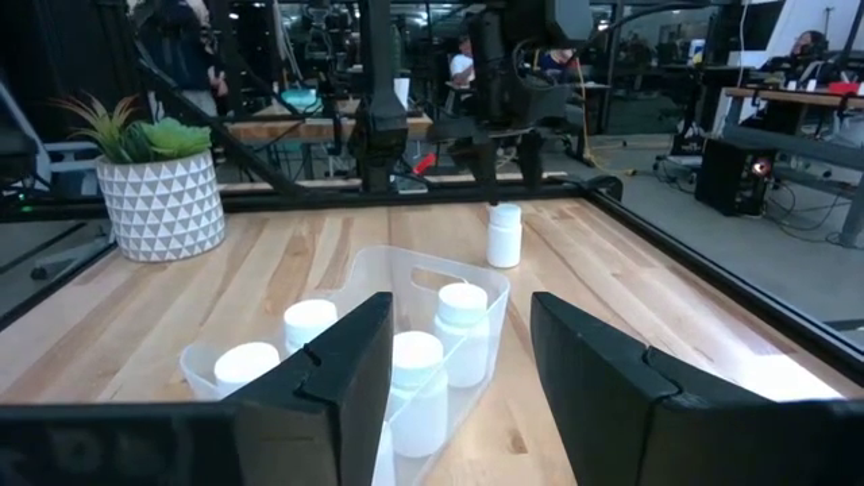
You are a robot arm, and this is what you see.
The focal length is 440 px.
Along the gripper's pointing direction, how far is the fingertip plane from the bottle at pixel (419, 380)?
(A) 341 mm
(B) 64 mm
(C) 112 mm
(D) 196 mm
C
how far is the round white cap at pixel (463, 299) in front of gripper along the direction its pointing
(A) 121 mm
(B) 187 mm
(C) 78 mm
B
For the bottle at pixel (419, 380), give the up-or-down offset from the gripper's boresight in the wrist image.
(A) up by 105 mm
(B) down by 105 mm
B
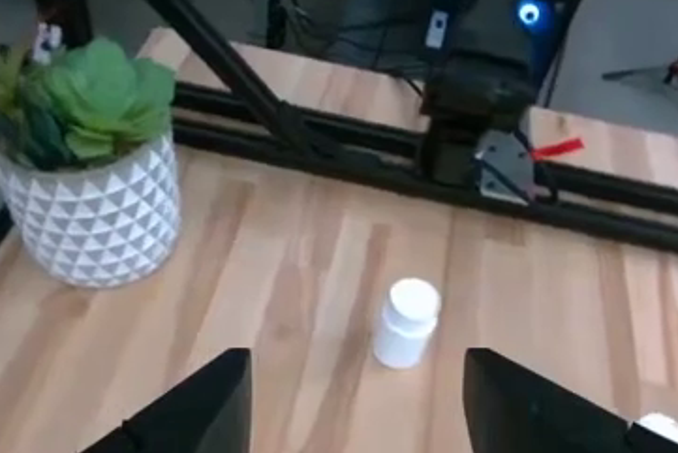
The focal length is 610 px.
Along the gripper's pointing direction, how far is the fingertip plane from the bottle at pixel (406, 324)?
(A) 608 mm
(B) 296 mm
B
